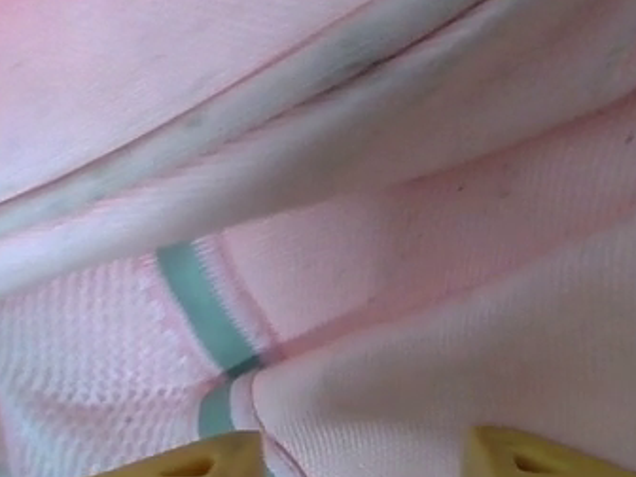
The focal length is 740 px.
[request] What's the z-distance of the surface at [194, 421] from the camera? A rough figure will do.
[reply] It's about 12 cm away.
[request] Quick one: depth of the surface at [496, 476]? A rough figure will do.
[reply] That's 8 cm.
[request] What is the Euclidean distance between the surface at [194, 421] and the surface at [498, 472]? A rough figure will do.
[reply] Straight line: 6 cm.
